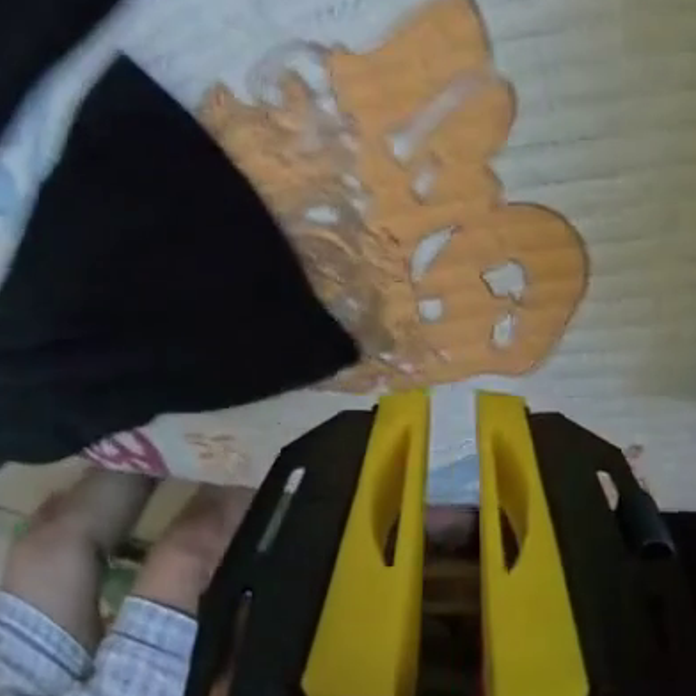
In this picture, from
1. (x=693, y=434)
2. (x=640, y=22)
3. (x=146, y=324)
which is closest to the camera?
(x=640, y=22)

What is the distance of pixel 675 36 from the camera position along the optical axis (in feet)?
0.390

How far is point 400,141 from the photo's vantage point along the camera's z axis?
17.1 centimetres

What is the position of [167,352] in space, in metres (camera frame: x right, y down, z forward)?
(-0.103, 0.001, 0.279)

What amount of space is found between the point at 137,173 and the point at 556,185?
17.8cm

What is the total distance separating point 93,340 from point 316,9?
0.731ft

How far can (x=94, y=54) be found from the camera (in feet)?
0.632

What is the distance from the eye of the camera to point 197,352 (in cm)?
27.2

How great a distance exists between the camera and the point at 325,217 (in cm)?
20.1

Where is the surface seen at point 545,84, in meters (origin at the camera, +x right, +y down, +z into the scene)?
(0.060, -0.087, 0.142)

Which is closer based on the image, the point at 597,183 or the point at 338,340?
the point at 597,183

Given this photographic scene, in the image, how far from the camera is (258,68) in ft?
0.568

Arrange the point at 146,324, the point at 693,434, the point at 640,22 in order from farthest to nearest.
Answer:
1. the point at 146,324
2. the point at 693,434
3. the point at 640,22

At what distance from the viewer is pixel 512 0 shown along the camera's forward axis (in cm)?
13.2

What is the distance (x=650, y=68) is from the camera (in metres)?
0.127

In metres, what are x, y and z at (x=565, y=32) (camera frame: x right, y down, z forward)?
(0.062, -0.102, 0.131)

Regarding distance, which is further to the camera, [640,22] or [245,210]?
[245,210]

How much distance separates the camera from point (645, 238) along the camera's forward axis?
0.516ft

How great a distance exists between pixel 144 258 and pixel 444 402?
16.5cm

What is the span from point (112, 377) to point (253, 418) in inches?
3.83

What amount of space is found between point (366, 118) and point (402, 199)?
33 millimetres

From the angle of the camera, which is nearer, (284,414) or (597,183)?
(597,183)

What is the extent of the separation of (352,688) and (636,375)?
18.6cm
